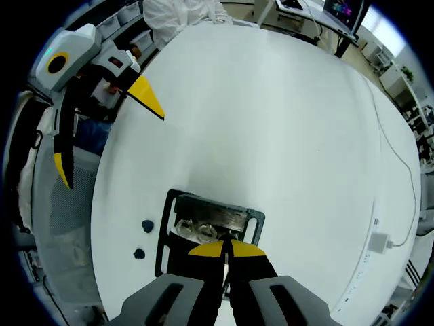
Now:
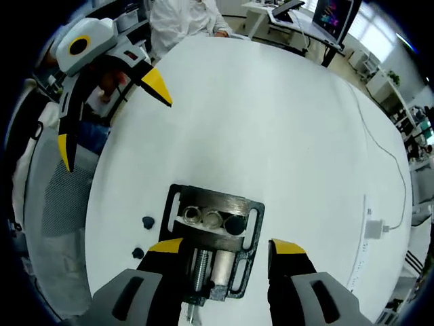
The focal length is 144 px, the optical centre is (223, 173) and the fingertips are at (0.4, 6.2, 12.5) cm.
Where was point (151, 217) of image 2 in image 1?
[151, 221]
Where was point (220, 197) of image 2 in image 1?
[215, 210]
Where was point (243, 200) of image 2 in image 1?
[239, 214]
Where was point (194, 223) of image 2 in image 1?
[188, 235]
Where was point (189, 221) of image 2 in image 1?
[183, 234]
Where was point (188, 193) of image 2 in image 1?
[183, 204]
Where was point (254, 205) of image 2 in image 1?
[254, 214]
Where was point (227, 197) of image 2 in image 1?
[223, 211]
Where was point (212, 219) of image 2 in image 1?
[206, 233]
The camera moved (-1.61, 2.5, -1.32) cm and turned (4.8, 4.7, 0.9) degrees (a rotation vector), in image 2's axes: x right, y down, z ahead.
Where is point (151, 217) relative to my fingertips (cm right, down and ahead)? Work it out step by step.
In image 1: (151, 221)
Lens distortion: too large to triangulate
Depth ~ 18.7 cm
Right of the camera ~ -10.7 cm
Down from the camera ~ 6.5 cm
Offset = (right, down, depth) - fingertips = (-10.7, 6.5, 18.7) - (0.4, 6.2, 12.5) = (-11.1, 0.3, 6.2) cm
Between the fingers? no
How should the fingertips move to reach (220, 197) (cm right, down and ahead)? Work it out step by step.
In image 1: (215, 210)
Lens distortion: small
Corrected for the turn = (215, 210) rotated by (-4.8, -4.7, -0.9) degrees = (203, 224)
Parallax in y = 224 - 197 = 27 px
Pixels from centre = 224 - 173 = 51 px
Depth = (focal length * move down - pixels from centre * move ahead) / parallax = (144 * 2.5 - 51 * (-1.32)) / 27 = (360 - (-67.32)) / 27 = 427.32 / 27 = 15.8 cm
Right of the camera = (x - centre x) * depth / focal length = (220 - 223) * 15.8 / 144 = -0.3 cm
Down from the camera = (y - centre y) * depth / focal length = (197 - 173) * 15.8 / 144 = 2.6 cm
Offset = (right, down, depth) - fingertips = (-0.3, 2.6, 15.8) - (0.4, 6.2, 12.5) = (-0.7, -3.6, 3.3) cm
Between the fingers? no
